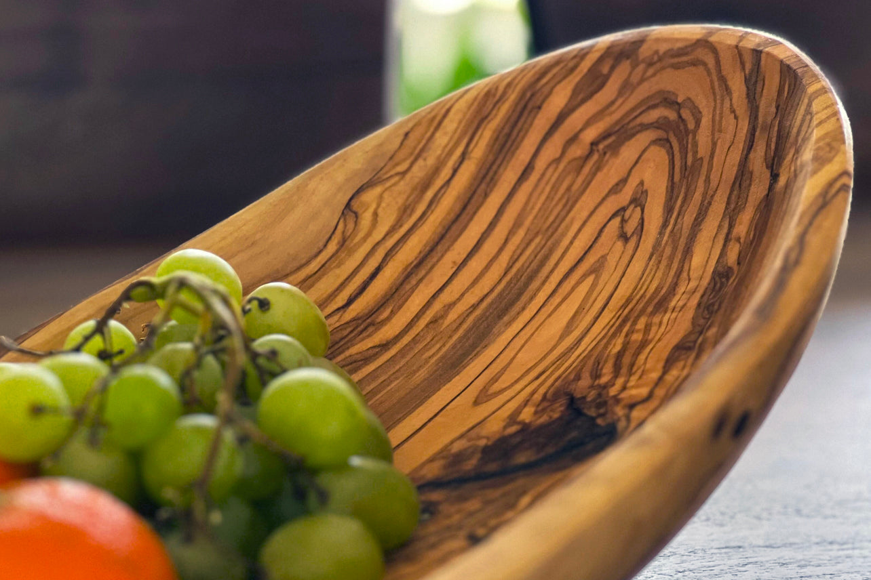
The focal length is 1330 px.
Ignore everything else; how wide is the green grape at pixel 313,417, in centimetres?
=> about 1.7 centimeters
